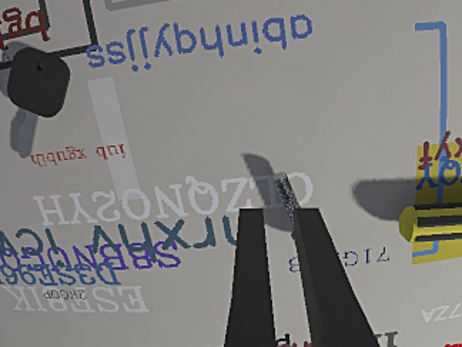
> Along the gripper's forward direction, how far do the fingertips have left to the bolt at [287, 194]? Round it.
6 cm from the fingertips.
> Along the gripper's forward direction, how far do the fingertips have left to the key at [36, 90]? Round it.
7 cm from the fingertips.
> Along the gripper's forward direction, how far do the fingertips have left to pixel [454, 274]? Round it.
6 cm from the fingertips.
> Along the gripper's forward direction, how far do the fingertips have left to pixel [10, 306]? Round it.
8 cm from the fingertips.
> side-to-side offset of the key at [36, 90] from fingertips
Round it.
10 cm to the left, roughly.
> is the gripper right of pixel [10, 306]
yes
